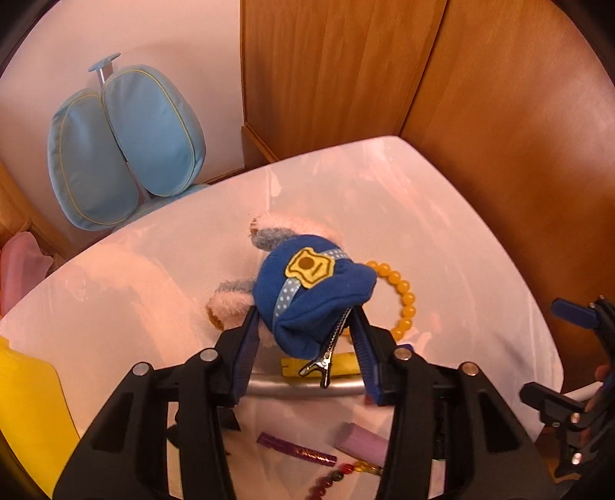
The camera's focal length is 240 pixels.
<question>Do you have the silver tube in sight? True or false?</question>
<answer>True.</answer>
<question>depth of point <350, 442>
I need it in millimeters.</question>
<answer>117 mm.</answer>
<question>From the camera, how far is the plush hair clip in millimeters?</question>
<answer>92 mm.</answer>
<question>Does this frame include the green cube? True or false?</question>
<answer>False.</answer>
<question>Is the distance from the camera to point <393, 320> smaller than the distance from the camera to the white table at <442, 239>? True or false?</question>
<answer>True.</answer>
